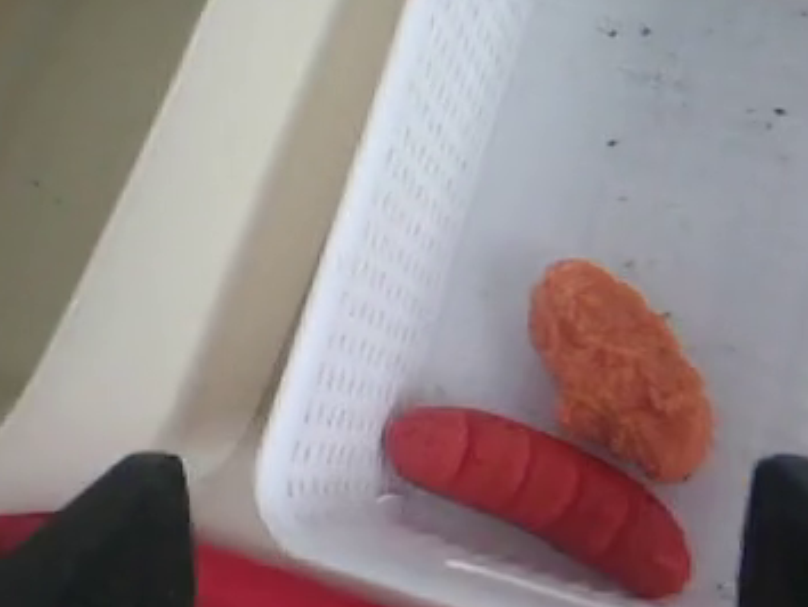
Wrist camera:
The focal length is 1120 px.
Getting the fingertips onto the white lattice basket seen at (704, 33) requires moving 0.079 m right, 0.004 m up and 0.260 m forward.
